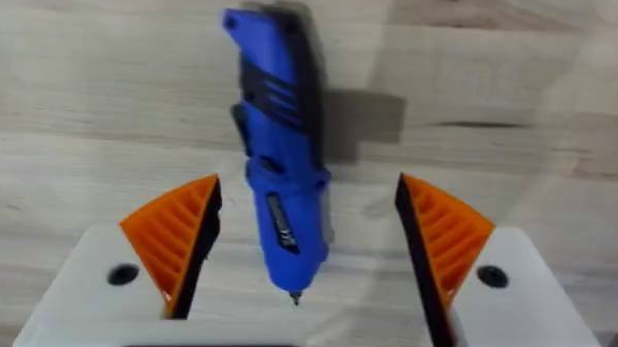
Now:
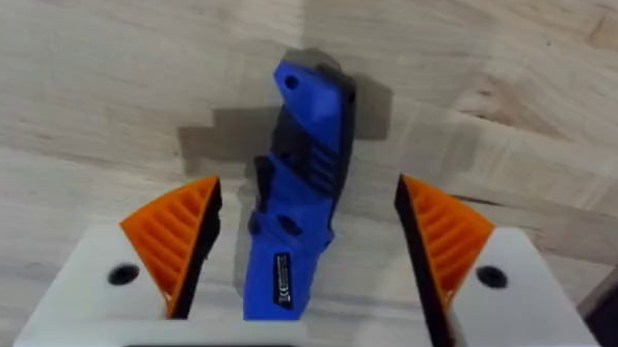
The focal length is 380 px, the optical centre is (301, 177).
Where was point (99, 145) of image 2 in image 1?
[125, 123]
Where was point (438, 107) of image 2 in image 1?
[407, 26]
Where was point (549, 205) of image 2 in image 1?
[585, 117]
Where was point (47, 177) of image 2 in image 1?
[96, 156]
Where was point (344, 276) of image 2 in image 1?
[366, 227]
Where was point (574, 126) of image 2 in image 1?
[582, 13]
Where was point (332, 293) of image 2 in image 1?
[360, 247]
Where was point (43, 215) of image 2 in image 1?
[101, 190]
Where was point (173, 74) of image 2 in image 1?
[163, 48]
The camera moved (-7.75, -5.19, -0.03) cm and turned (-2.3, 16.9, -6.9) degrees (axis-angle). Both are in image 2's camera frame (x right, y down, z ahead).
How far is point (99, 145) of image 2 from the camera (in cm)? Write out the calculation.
In image 1: (125, 123)
Lens distortion: small
Without the rotation = (125, 123) rotated by (2.3, -16.9, 6.9) degrees = (-29, 61)
Disparity in x = -29 - 99 = -128 px
Pixels from centre = -29 - 301 = -330 px
Depth = (focal length × move right - pixels from centre × move ahead) / disparity = (380 × (-7.75) - (-330) × (-0.03)) / (-128) = (-2945 - 9.9) / (-128) = -2954.9 / (-128) = 23.1 cm
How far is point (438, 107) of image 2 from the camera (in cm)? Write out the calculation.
In image 1: (407, 26)
Lens distortion: small
Without the rotation = (407, 26) rotated by (2.3, -16.9, 6.9) degrees = (311, 22)
Disparity in x = 311 - 438 = -127 px
Pixels from centre = 311 - 301 = 10 px
Depth = (focal length × move right - pixels from centre × move ahead) / disparity = (380 × (-7.75) - 10 × (-0.03)) / (-127) = (-2945 - (-0.3)) / (-127) = -2944.7 / (-127) = 23.2 cm
